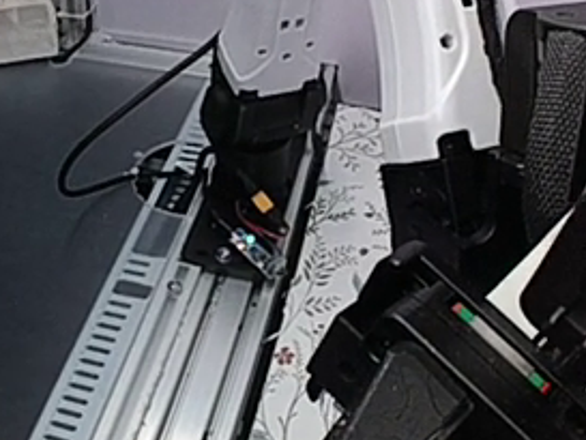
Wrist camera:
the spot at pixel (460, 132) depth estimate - 26 cm
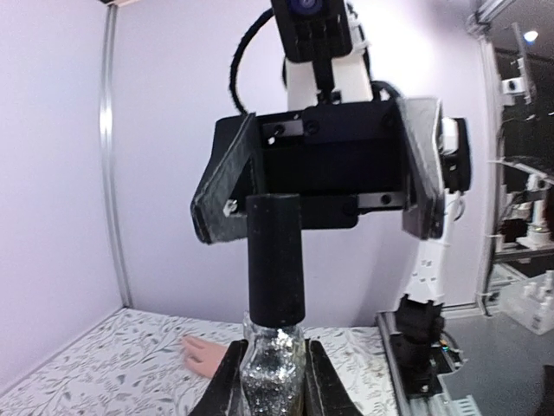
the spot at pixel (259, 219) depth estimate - 7 cm
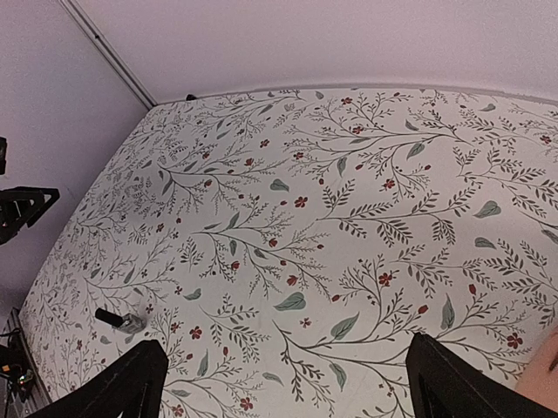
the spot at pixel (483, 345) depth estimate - 19 cm
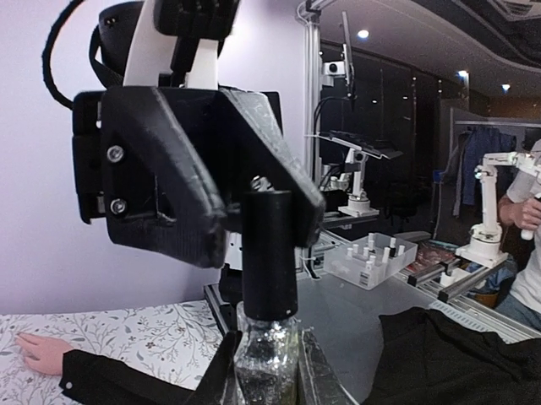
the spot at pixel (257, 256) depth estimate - 7 cm
